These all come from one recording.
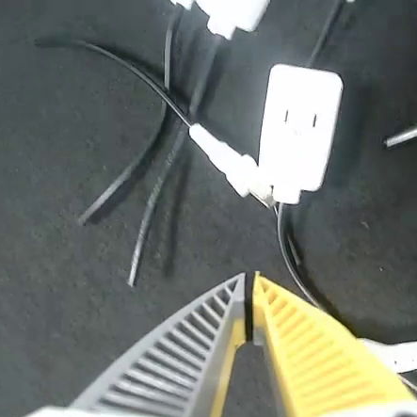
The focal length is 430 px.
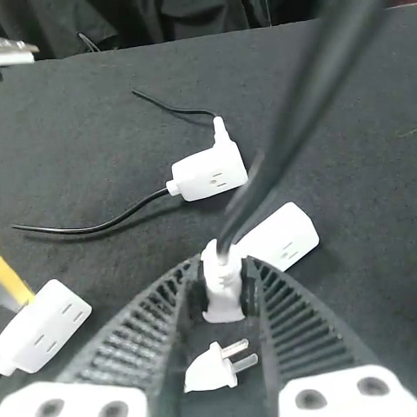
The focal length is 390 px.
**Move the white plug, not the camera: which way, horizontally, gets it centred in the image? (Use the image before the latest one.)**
Left

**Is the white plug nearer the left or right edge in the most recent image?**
Left

